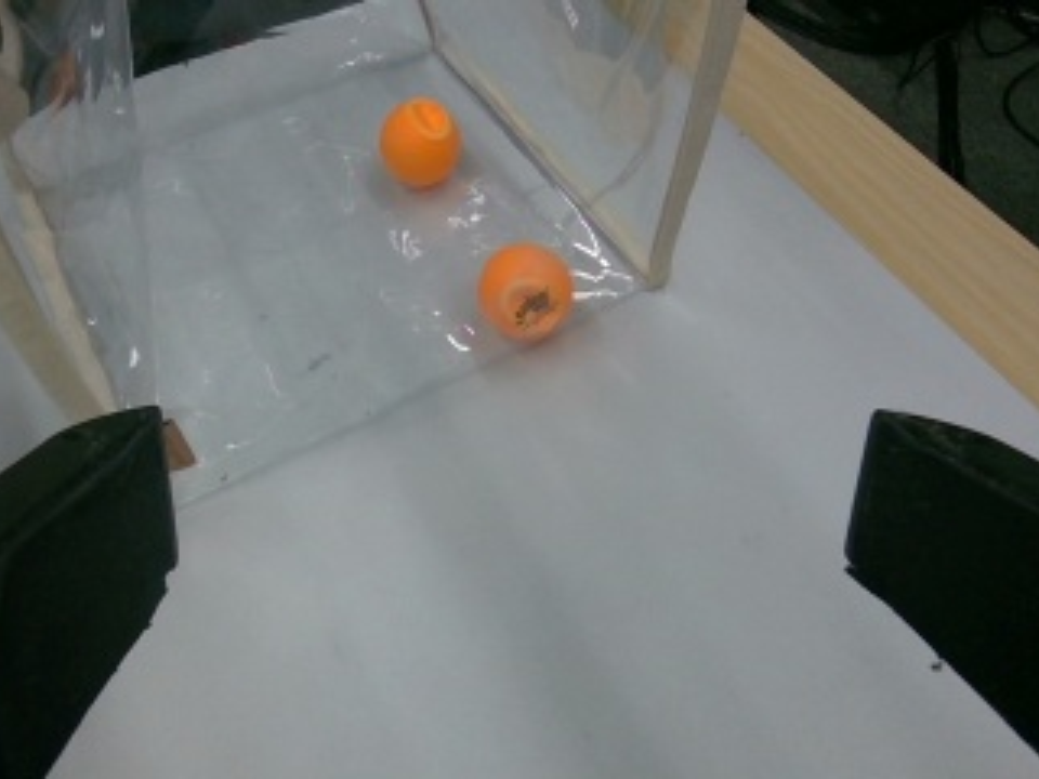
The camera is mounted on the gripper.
[request] Could you tell me whether the orange ball located at (x=420, y=137) would fit into a gap 7.4 centimeters wide?
[reply] Yes.
[request] Can you tell how far the orange ball located at (x=420, y=137) is from the camera, in cm? A rough figure will do.
[reply] 34
